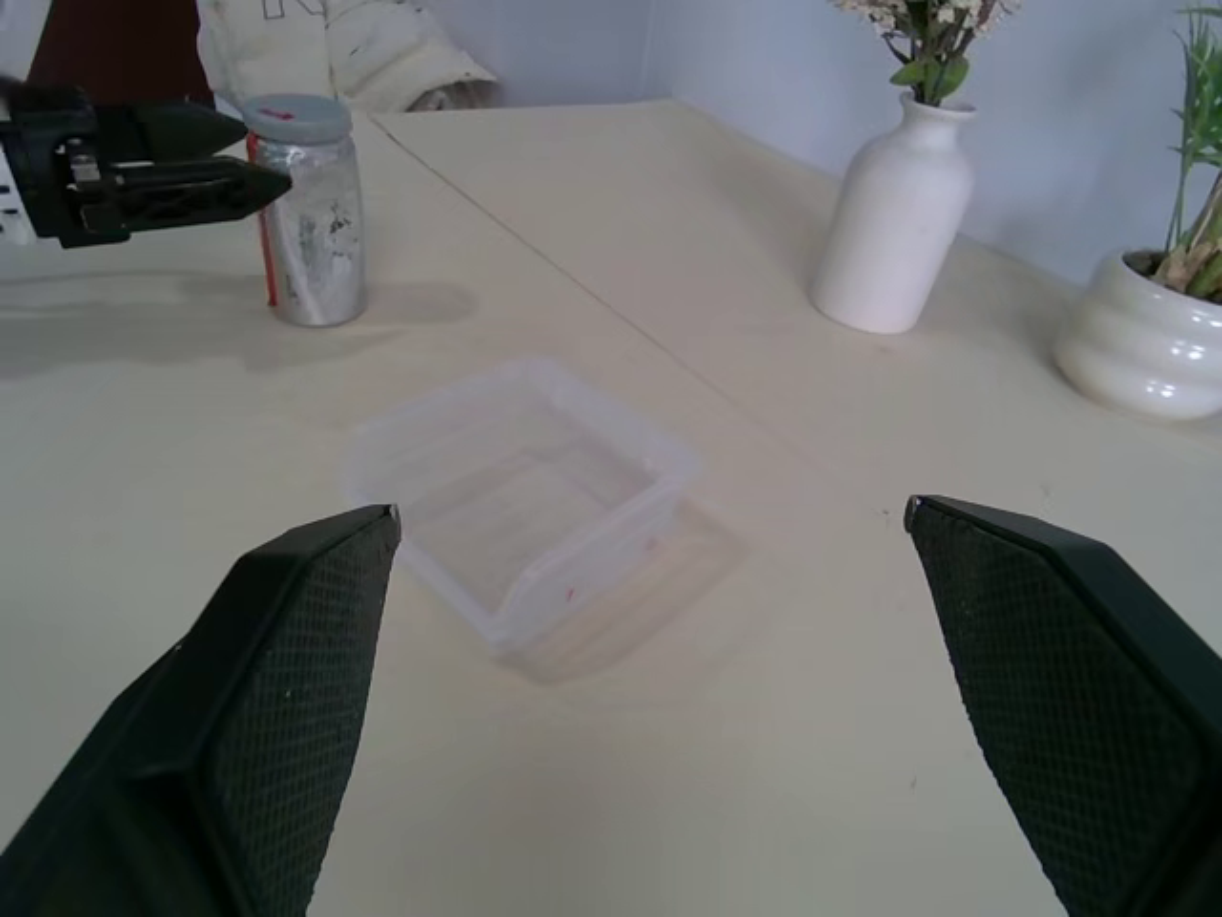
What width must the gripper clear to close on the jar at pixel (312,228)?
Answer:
5.0 cm.
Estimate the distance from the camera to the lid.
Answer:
34.3 cm.
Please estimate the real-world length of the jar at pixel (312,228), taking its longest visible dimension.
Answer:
11.3 cm.
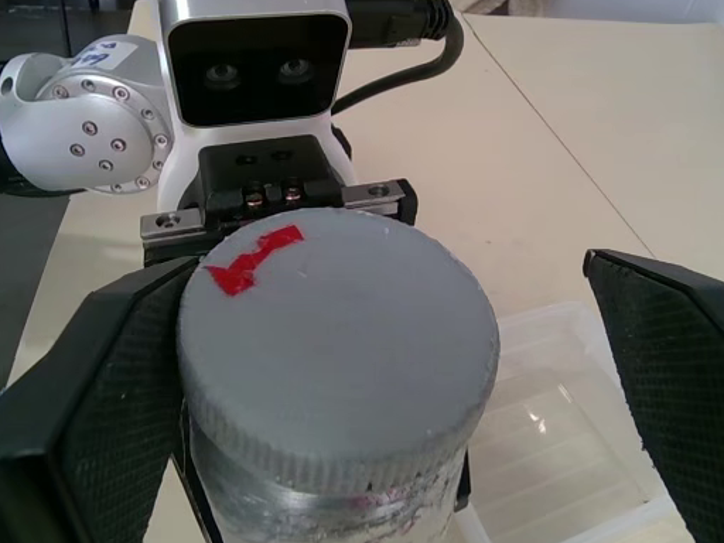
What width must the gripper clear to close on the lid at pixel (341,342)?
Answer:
4.5 cm.
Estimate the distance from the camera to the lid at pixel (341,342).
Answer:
7.9 cm.
